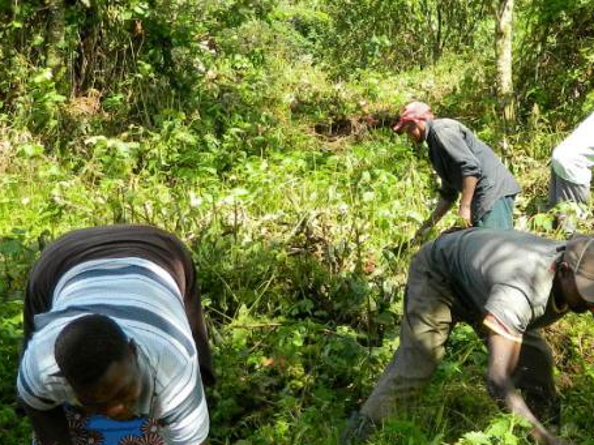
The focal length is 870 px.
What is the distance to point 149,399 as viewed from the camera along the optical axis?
8.24ft

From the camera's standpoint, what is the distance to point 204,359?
3296 millimetres

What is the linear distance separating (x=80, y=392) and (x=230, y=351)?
7.20 ft

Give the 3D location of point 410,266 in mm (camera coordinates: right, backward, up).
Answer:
(514, -3885, -200)

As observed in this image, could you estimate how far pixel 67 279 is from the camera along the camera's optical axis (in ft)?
9.76

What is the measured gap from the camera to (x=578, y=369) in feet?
14.8

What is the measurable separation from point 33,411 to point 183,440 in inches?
18.4

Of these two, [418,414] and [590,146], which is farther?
[590,146]

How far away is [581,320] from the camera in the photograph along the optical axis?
4.92 meters

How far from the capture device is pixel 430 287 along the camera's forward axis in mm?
3808

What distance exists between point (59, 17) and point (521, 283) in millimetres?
7118

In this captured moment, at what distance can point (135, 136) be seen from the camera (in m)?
8.95

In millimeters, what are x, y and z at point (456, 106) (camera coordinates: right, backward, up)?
(1905, -10295, 1385)

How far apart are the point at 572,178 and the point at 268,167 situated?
8.15 feet

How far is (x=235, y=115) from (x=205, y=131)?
1.89 feet

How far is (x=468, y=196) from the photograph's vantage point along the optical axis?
213 inches

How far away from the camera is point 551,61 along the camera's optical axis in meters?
9.82

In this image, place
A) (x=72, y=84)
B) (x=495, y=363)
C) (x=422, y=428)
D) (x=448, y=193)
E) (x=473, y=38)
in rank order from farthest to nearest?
(x=473, y=38) > (x=72, y=84) > (x=448, y=193) > (x=422, y=428) > (x=495, y=363)

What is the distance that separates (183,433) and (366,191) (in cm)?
382

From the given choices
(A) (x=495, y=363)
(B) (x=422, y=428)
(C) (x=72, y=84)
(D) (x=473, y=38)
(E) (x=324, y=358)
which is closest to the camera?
(A) (x=495, y=363)

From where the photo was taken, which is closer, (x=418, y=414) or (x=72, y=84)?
(x=418, y=414)

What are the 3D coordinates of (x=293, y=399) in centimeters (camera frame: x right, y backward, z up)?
(-1, -393, -80)
